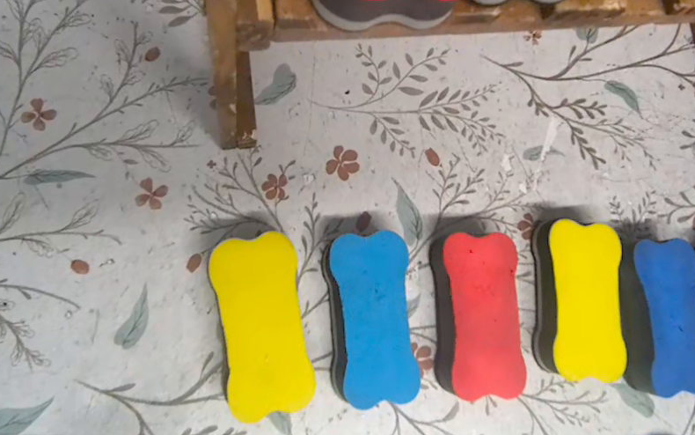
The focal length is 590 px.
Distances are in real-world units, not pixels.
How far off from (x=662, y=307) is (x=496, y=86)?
13.0 centimetres

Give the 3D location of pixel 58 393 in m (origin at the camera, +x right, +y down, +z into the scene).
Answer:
(-0.123, 0.068, 0.262)

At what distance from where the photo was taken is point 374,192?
299 mm

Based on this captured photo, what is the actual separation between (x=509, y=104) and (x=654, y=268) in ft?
0.34

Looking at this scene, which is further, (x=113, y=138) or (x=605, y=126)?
(x=605, y=126)

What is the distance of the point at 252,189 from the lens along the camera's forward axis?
28.6 centimetres

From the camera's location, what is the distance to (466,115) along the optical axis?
0.31 meters

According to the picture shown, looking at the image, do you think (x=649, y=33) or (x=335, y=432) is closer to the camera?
(x=335, y=432)

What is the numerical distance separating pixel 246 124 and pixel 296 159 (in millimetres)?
36

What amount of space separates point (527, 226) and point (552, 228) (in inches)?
0.71

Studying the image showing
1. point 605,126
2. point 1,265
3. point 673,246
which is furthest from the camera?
point 605,126

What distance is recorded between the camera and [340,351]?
27.8 centimetres

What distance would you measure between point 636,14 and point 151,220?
21.3 centimetres

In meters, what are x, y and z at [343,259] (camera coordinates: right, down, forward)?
(-0.002, 0.016, 0.276)

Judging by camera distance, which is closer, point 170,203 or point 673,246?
point 170,203

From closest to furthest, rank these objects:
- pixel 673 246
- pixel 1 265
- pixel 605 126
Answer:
pixel 1 265, pixel 673 246, pixel 605 126

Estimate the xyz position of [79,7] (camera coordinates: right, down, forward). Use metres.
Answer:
(-0.131, -0.097, 0.276)

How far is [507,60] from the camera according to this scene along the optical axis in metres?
0.32

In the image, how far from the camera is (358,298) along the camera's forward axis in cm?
27.5

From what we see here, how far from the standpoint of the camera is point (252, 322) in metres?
0.26

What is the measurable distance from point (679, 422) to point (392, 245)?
17.4 centimetres

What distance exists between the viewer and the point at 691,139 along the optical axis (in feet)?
1.11

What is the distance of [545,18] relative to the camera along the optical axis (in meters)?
0.17
